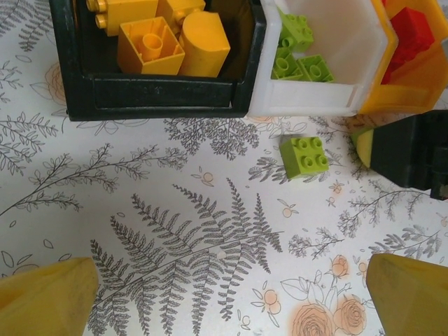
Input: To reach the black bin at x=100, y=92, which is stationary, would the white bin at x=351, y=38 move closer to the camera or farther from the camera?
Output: closer
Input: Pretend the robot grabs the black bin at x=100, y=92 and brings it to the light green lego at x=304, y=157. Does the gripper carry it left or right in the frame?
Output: right
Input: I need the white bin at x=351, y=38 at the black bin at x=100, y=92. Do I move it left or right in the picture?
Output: left
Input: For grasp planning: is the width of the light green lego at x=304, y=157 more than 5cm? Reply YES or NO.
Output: NO
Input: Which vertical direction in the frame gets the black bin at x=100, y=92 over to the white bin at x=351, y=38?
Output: up
